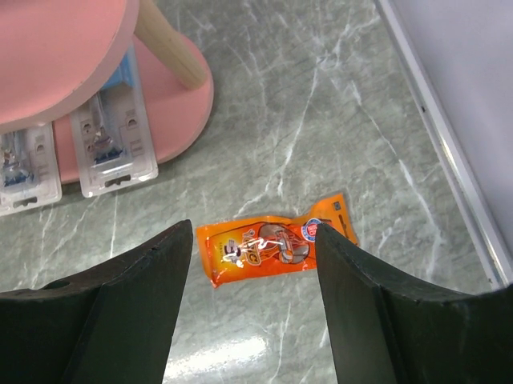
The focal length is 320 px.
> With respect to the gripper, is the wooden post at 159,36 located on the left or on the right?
left
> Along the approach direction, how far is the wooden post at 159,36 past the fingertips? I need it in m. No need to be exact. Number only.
0.20
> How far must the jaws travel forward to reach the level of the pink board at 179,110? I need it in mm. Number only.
236
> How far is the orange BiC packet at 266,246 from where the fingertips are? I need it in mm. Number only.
206
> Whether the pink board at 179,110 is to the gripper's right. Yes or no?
no
